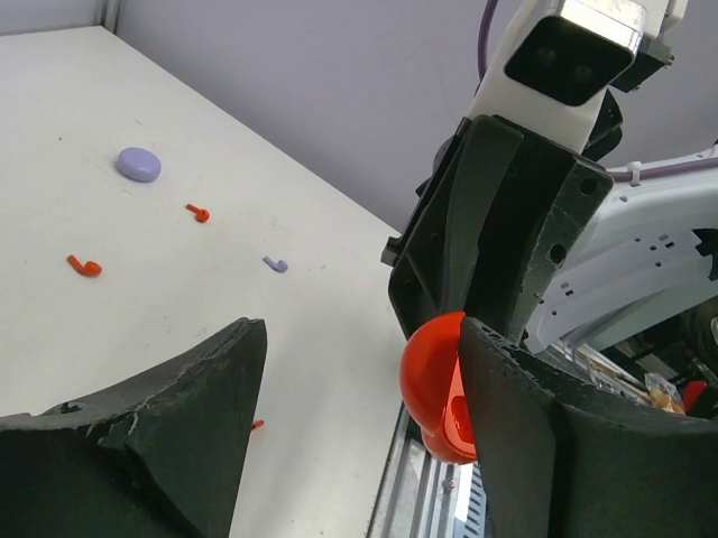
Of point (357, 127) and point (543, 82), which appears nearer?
point (543, 82)

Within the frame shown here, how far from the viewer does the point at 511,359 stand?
0.333 ft

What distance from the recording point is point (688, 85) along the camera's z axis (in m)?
0.605

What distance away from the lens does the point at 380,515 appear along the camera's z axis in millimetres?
424

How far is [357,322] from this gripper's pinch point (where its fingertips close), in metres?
0.434

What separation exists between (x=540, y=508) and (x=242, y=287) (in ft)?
1.553

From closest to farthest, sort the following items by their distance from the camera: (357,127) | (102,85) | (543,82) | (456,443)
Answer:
(456,443)
(543,82)
(102,85)
(357,127)

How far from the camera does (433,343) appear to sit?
15.3 centimetres

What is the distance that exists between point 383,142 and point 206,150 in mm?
288

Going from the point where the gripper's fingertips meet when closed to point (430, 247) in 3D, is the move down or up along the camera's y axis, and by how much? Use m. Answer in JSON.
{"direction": "up", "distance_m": 0.031}

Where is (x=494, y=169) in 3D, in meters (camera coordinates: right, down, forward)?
(0.059, -0.046, 0.193)

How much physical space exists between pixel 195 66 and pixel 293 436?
66.2cm

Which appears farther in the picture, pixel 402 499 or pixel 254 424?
pixel 402 499

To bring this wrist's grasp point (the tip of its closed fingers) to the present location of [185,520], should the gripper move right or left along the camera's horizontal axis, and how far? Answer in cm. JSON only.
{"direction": "left", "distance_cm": 3.5}

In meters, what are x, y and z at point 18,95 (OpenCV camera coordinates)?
(-0.418, -0.218, 0.534)

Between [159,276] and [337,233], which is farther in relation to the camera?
[337,233]

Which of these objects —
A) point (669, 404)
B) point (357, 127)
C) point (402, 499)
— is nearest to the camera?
point (402, 499)

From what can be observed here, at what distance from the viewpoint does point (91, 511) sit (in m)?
0.062

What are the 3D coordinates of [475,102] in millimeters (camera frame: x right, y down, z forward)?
(56, -83, 213)

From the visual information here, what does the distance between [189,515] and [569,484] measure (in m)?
0.072

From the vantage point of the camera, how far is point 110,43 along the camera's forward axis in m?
0.709

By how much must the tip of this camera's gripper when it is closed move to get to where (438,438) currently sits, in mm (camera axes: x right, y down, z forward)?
(27, 39, 1)

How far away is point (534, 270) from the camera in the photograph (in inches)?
7.64

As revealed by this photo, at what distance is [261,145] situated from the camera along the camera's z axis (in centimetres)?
74.3

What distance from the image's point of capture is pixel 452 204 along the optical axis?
7.66 inches

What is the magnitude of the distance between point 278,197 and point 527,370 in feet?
2.008

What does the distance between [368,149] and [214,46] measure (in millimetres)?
312
